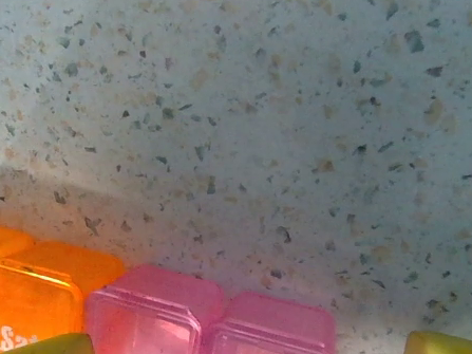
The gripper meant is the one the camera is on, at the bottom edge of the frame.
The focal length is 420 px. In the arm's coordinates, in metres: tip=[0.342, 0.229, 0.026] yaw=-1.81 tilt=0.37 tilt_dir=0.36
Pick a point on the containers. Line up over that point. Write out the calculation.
Containers: pixel (168, 348)
Spot straight below the gripper: (248, 353)
Gap right in the picture ≈ -0.016 m
Gap up in the picture ≈ 0.003 m
Picture right, in the arm's axes = (cos(yaw), sin(yaw)) = (cos(-1.81), sin(-1.81)) = (-0.237, -0.972)
Picture up, in the arm's axes = (-sin(yaw), cos(yaw)) = (0.972, -0.237)
Move = gap right · picture right + gap up · picture up = -0.016 · (-0.237, -0.972) + 0.003 · (0.972, -0.237) = (0.007, 0.015) m
Goal = tip + move = (0.342, 0.229) + (0.007, 0.015) = (0.349, 0.244) m
Length of the move = √(0.007² + 0.015²) = 0.017 m
Lined up before the move (within 0.02 m)? 0.017 < 0.02, so yes
